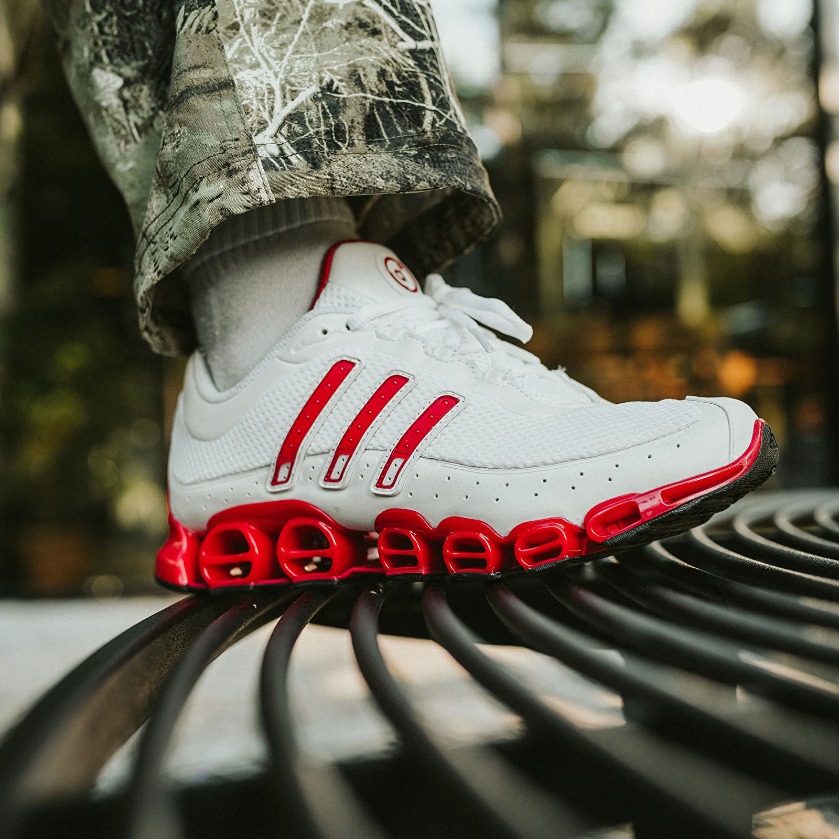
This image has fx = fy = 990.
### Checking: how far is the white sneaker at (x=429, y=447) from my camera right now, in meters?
The depth is 0.466 meters.

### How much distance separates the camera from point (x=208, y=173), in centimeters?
The camera is 46.8 centimeters from point (x=208, y=173).

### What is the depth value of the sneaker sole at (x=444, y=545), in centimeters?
Looks like 45.9 centimeters.

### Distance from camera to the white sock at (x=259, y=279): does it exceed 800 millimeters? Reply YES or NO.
NO.

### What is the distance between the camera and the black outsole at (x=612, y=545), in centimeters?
43.4 centimeters from the camera.

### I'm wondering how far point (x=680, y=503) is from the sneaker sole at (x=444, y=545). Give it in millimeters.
108 millimeters or so.

